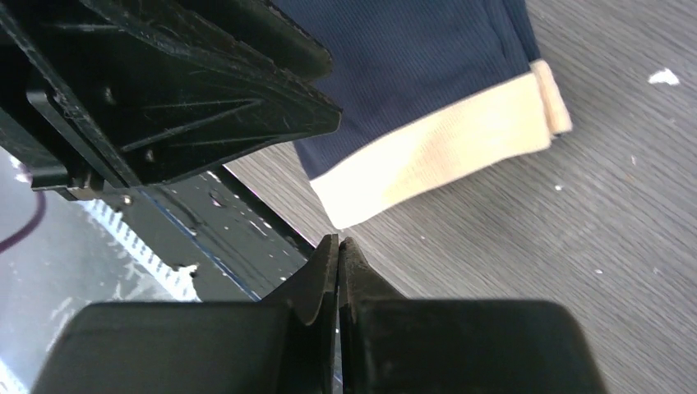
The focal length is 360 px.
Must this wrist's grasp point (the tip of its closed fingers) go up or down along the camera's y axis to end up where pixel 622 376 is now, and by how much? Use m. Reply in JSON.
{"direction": "down", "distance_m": 0.077}

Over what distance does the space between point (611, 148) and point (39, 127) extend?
22.7cm

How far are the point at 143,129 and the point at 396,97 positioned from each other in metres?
0.126

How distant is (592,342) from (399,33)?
19.8 centimetres

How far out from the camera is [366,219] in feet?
0.752

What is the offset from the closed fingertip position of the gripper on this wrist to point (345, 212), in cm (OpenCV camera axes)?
(0.4, -1.2, 6.5)

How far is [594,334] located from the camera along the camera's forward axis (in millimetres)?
192

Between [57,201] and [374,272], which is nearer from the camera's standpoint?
[374,272]

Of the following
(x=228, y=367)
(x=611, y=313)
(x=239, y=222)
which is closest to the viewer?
(x=228, y=367)

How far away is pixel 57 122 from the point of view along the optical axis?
9.7 centimetres

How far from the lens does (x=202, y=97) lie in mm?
117

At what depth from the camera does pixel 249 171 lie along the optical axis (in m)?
0.255

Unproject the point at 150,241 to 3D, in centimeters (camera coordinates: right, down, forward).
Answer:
(-16.9, 3.5, 30.8)

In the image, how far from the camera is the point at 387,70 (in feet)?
0.629

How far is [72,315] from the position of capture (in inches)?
15.13

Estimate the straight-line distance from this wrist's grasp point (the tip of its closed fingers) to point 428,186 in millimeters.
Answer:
72

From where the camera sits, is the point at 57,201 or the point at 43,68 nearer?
the point at 43,68

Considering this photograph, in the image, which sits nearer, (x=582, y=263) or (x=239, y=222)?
(x=582, y=263)

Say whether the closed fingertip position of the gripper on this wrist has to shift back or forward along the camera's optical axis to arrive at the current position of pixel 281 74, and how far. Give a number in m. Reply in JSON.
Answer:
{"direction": "back", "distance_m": 0.031}

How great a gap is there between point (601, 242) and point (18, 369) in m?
0.658

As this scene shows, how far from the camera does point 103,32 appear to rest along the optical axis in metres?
0.090

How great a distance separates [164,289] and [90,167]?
0.765 feet

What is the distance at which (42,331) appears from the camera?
0.418 m

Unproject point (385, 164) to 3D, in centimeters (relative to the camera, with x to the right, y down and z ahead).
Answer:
(2.3, -2.0, 19.6)

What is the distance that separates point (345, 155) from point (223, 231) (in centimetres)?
13.0

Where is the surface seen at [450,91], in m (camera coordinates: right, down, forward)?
(0.054, -0.056, 0.180)

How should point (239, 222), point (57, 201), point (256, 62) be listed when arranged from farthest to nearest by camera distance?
point (57, 201), point (239, 222), point (256, 62)
